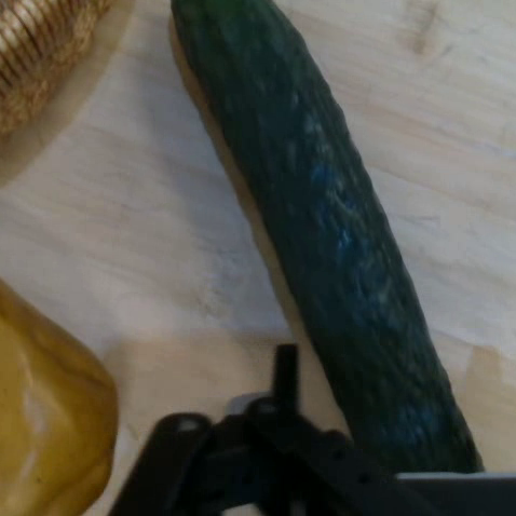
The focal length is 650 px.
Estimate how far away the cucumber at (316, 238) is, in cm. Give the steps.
Real size ≈ 3.6 cm
Opposite edges: (278, 255), (382, 210)
Size in pixels = √((382 − 278)² + (255 − 210)²) = 113 px
Distance = focal length × real size / size in pixels = 650 × 3.6 / 113 = 20.7 cm
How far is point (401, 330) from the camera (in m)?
0.191
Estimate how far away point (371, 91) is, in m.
0.244
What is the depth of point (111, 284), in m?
0.227
